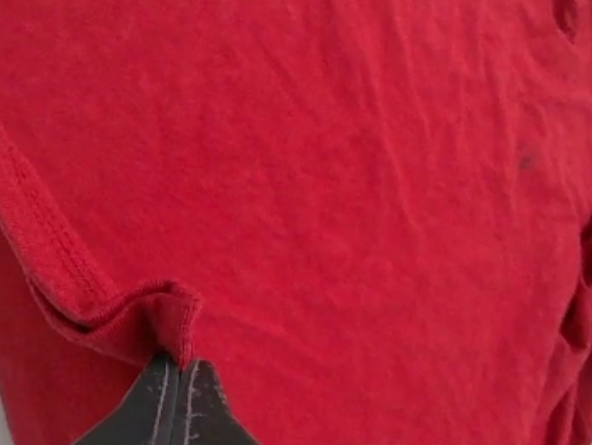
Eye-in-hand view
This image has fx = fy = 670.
Q1. Let me know the depth of point (83, 5). Round it. Write numbers in words.
A1. twenty-three centimetres

Q2. How far from point (161, 141) is point (83, 5)? Round it. Write numbers in words.
A2. five centimetres

Q3. Estimate depth: point (462, 163). Round it. Write numbers in words.
A3. forty-three centimetres

Q4. Point (334, 198) further away than point (217, 324)? Reply YES or NO.
A4. YES

Q5. Say the depth of point (465, 410). Round it. Write numbers in words.
A5. forty-four centimetres

Q6. Between point (462, 163) and point (217, 324), how far is it? Round it. Write numbers in words.
A6. twenty-two centimetres

Q7. Tell me the distance between point (334, 198) and point (173, 87). Round it. Write numbers in words.
A7. eleven centimetres

